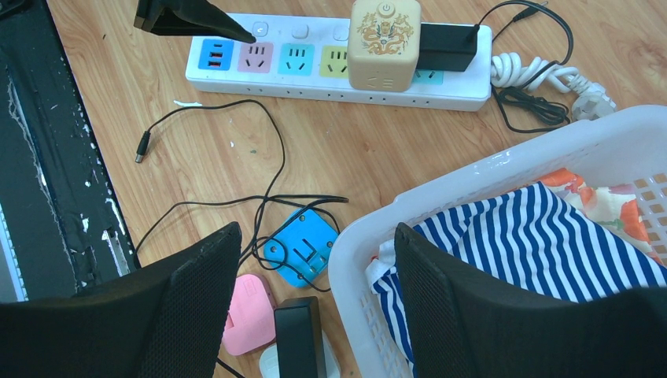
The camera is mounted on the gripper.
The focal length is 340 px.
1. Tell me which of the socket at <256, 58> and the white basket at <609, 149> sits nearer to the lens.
The white basket
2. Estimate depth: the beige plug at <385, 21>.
11 inches
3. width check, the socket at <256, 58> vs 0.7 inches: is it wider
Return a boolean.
True
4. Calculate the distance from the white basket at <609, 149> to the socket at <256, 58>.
12 inches
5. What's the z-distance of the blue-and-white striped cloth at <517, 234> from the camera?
10 inches
